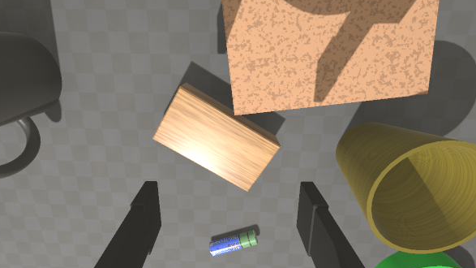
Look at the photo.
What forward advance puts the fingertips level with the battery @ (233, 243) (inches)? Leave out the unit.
4.3
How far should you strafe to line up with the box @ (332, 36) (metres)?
0.067 to the right
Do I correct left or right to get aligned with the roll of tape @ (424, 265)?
right
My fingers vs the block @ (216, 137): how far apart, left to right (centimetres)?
1.0 to the left
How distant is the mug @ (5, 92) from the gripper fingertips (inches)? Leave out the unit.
6.7
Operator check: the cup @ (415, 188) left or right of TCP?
right
